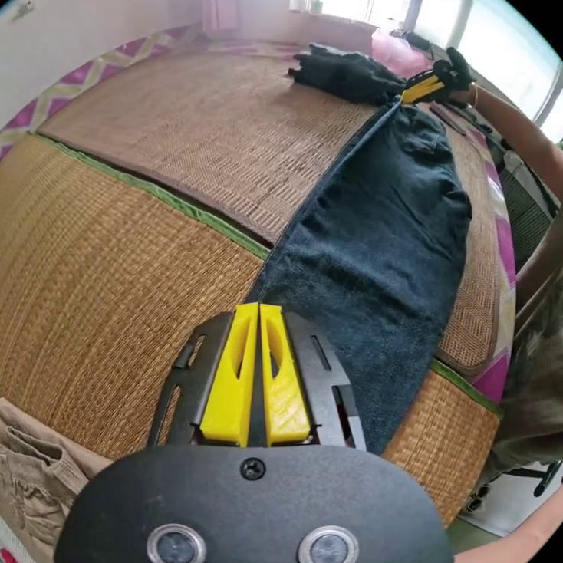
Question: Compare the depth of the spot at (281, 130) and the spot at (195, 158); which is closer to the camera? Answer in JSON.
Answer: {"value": "spot at (195, 158)"}

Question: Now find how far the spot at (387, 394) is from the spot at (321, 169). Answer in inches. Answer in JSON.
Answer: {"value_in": 18.0}

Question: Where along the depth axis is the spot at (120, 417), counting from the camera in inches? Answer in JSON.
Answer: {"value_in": 8.4}

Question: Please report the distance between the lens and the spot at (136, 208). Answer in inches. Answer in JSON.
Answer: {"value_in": 14.2}

